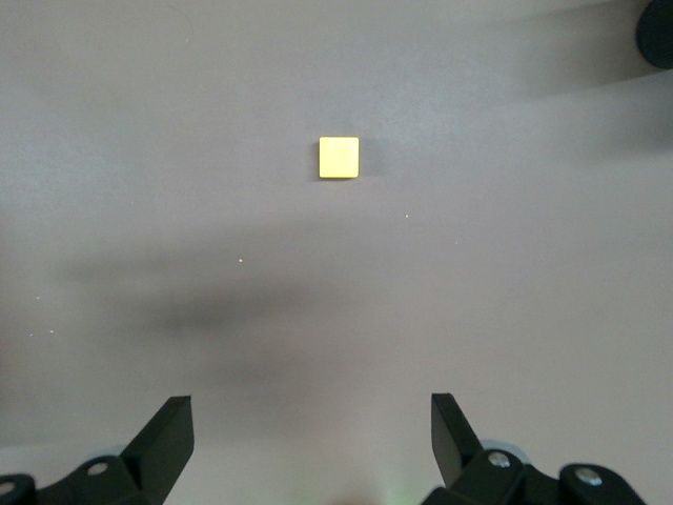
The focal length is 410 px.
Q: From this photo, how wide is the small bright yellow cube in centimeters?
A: 4.8 cm
